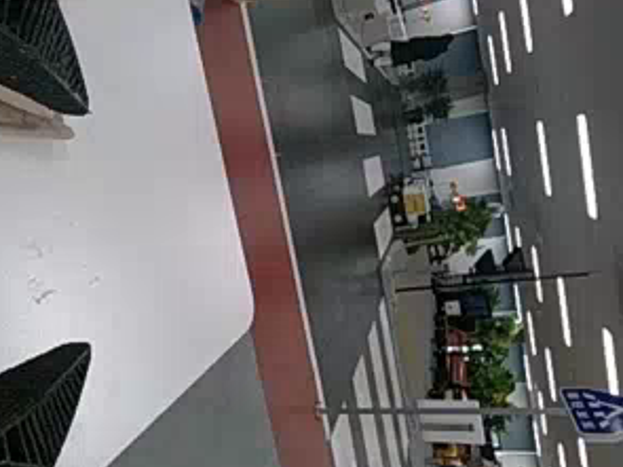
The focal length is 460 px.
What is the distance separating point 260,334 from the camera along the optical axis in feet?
8.373

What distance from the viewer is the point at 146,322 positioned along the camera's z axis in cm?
41.3

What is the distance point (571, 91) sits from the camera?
608.9cm

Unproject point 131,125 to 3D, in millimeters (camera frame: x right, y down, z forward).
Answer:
(-175, -105, 430)

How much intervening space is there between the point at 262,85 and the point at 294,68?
0.967m

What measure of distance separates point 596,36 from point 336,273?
3637 millimetres

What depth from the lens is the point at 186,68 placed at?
1.773 feet

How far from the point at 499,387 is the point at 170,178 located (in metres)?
11.340

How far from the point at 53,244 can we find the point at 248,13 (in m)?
3.161

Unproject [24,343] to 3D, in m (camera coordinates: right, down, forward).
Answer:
(-0.194, 0.074, 0.293)

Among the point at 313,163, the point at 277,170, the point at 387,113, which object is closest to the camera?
the point at 277,170

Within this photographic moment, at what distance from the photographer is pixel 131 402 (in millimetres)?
381

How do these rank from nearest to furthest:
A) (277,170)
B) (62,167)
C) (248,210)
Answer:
(62,167) → (248,210) → (277,170)

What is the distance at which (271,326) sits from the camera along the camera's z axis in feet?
8.942

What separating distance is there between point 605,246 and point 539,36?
340.7 centimetres

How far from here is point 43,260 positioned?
0.315 m

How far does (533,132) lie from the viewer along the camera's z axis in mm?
8627

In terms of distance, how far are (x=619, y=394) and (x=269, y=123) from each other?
5.607 metres

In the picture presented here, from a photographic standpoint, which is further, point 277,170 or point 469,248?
point 469,248

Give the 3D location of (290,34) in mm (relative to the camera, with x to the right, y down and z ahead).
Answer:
(-197, -1777, 4062)

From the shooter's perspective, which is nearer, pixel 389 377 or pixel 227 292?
pixel 227 292

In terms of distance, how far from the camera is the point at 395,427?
6.069 m
